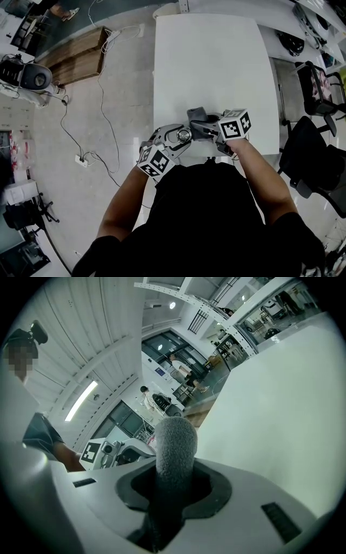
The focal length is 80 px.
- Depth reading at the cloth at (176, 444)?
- Approx. 0.2 ft
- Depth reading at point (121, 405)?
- Approx. 10.8 ft
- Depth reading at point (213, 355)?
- Approx. 13.8 ft
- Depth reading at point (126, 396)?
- Approx. 10.1 ft
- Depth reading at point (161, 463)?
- Approx. 0.2 ft
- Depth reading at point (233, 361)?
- Approx. 6.9 ft
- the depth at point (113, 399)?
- Approx. 9.3 ft
